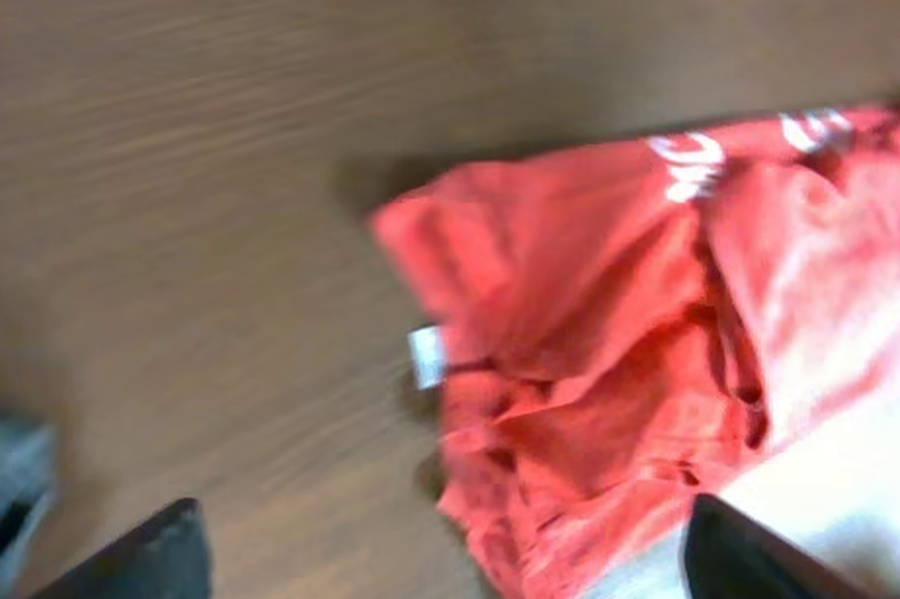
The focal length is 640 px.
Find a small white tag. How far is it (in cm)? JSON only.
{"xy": [424, 336], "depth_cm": 36.0}
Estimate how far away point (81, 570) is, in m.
0.071
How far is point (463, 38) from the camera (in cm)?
35.6
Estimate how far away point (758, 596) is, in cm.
7.4
